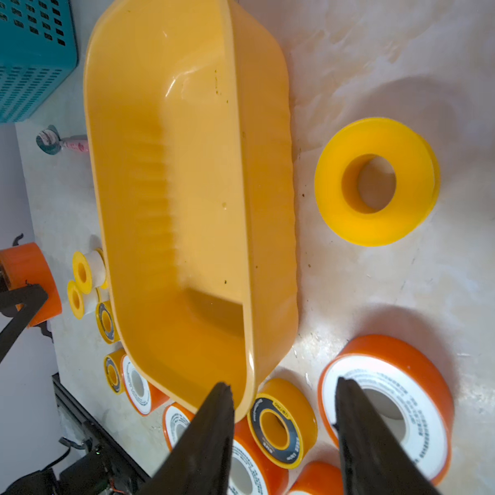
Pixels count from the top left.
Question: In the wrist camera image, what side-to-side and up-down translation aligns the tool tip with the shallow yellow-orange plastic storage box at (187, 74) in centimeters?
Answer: left 8.4 and up 10.0

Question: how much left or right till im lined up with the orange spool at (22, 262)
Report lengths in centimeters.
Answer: left 23.0

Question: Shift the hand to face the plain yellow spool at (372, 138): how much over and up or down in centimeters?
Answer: right 4.0 and up 6.9

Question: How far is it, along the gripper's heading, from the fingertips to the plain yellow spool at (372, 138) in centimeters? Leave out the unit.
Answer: 7.6

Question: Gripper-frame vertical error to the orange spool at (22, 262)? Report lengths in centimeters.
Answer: down 3.5

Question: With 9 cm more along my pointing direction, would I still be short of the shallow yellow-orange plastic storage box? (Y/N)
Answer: Y

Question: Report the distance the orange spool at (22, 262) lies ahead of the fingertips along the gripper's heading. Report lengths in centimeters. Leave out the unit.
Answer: 14.2

